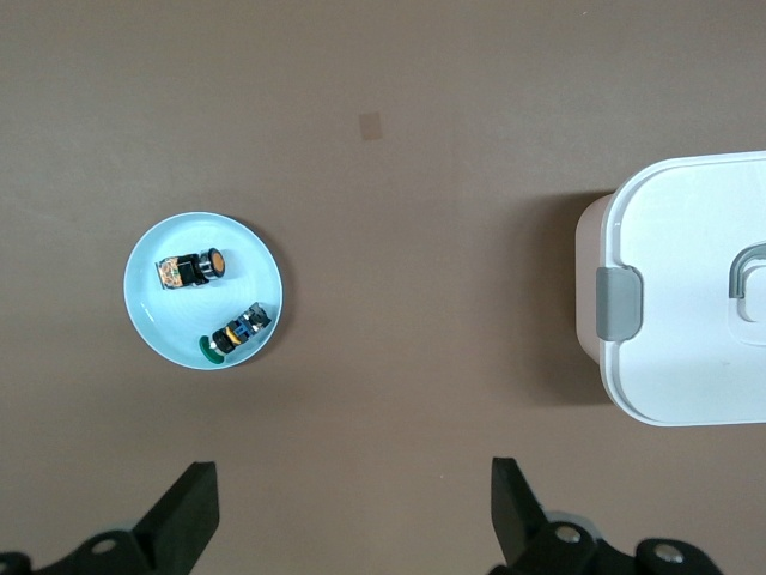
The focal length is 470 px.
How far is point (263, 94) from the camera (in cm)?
51.8
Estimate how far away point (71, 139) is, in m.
0.528
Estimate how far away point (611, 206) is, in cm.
38.6
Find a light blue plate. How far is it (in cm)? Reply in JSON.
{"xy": [171, 318], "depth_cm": 55.1}
